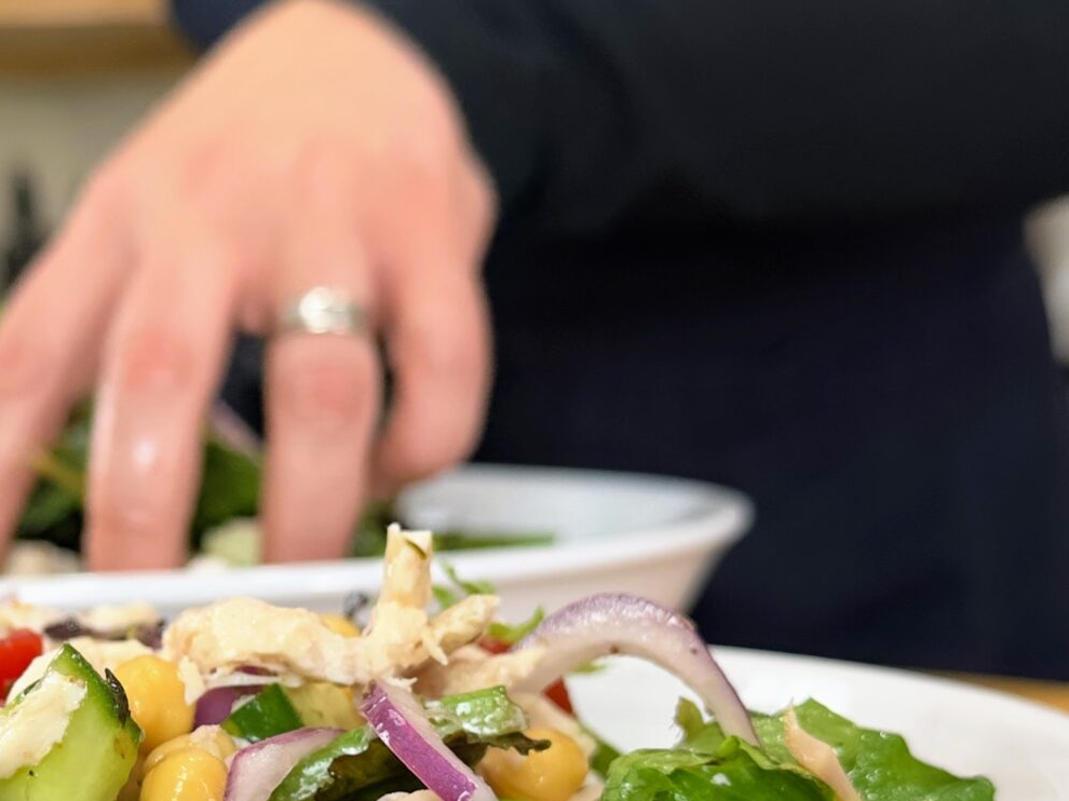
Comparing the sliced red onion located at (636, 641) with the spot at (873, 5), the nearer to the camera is the sliced red onion located at (636, 641).
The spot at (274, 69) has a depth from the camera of 50.9 centimeters.
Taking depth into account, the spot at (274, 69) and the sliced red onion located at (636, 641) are 23.1 centimeters apart.
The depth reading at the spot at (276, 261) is 49.4 centimeters.
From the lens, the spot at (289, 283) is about 49.5 centimeters away.
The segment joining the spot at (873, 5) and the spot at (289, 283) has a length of 18.6 centimeters.
